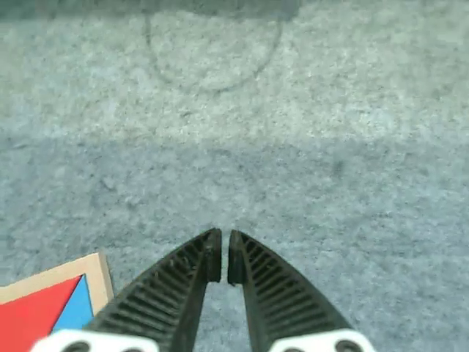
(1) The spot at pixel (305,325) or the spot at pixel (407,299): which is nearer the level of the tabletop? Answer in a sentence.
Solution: It's the spot at pixel (407,299).
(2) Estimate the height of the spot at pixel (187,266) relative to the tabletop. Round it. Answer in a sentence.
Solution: Its height is 3 inches.
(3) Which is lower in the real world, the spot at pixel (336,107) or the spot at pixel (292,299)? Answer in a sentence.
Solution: It's the spot at pixel (336,107).
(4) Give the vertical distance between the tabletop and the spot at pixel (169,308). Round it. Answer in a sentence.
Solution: Its height is 4 inches.
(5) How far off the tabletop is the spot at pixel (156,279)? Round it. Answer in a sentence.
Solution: It's 4 inches up.
